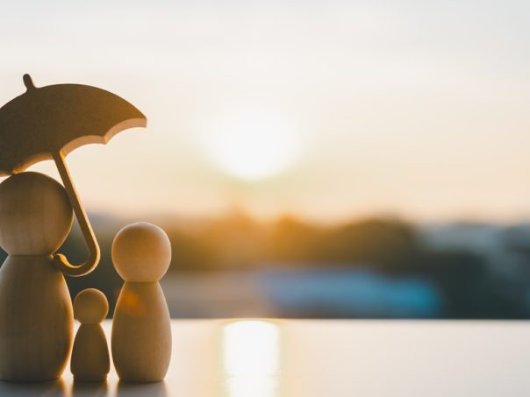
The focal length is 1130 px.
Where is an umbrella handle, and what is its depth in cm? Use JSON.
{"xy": [82, 224], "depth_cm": 43.2}
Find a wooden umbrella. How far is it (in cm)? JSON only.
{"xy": [49, 139], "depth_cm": 43.1}
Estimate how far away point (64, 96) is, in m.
0.43
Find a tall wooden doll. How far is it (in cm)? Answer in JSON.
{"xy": [29, 281], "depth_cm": 42.5}
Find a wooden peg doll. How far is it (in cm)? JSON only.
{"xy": [90, 337], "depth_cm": 43.2}
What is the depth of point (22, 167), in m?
0.44
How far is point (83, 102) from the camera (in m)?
0.43
